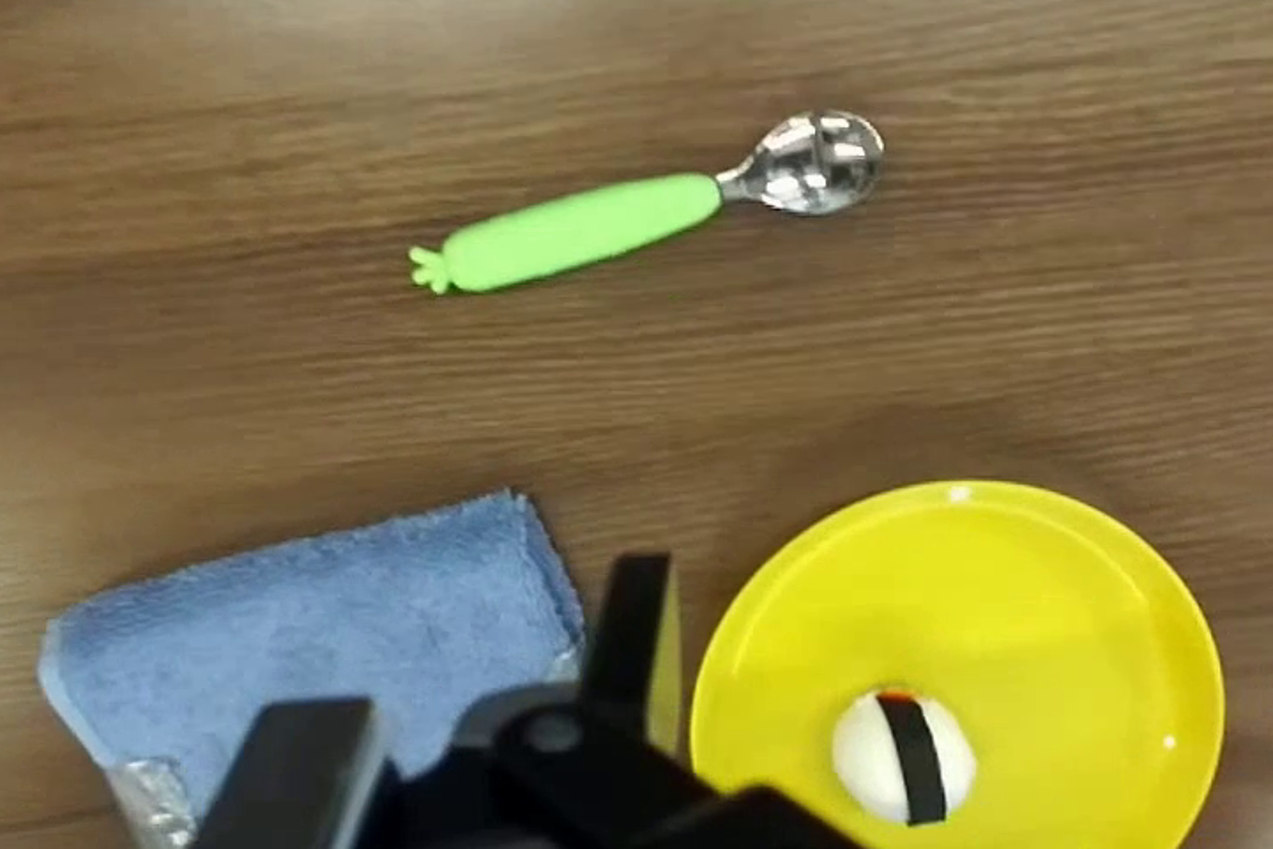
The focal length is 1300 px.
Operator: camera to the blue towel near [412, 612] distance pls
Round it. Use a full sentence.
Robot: From the viewpoint of this photo, the blue towel near [412, 612] is 42cm away.
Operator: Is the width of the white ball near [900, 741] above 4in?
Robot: No.
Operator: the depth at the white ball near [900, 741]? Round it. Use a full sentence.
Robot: Along the camera's viewing axis, the white ball near [900, 741] is 45cm out.
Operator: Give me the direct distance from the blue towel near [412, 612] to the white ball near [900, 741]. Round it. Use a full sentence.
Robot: The estimated distance from the white ball near [900, 741] to the blue towel near [412, 612] is 17cm.
